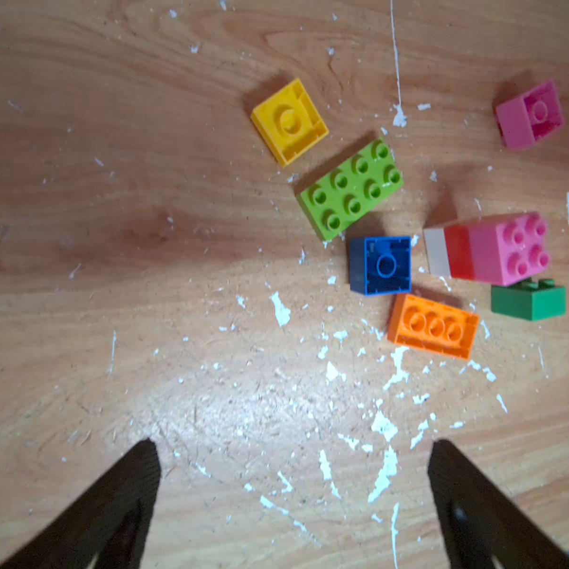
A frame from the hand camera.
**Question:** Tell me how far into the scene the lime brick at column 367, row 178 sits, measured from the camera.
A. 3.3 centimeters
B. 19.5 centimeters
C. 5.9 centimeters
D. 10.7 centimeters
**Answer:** B

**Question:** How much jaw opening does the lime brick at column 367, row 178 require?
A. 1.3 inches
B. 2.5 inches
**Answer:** A

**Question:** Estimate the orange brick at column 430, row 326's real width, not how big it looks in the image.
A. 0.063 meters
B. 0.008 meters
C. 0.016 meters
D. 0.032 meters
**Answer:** D

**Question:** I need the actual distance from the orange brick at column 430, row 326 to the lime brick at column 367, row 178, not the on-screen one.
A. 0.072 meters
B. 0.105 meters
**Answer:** B

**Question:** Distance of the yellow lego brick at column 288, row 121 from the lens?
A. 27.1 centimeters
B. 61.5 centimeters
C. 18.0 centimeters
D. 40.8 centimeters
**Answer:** C

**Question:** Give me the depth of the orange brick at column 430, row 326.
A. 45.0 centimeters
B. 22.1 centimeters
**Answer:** B

